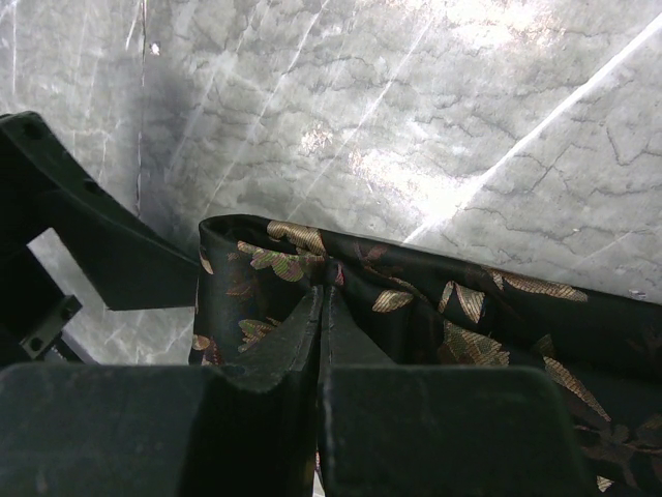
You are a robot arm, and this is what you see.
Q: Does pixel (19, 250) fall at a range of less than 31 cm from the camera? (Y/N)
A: Y
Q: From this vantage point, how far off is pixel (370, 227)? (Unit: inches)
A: Approx. 5.6 in
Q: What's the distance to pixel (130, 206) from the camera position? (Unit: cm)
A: Approx. 22.8 cm
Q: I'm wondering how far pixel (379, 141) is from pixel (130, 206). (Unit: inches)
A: Approx. 6.4 in
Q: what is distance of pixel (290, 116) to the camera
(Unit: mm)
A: Approx. 149 mm
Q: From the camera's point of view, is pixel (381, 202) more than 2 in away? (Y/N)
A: Y
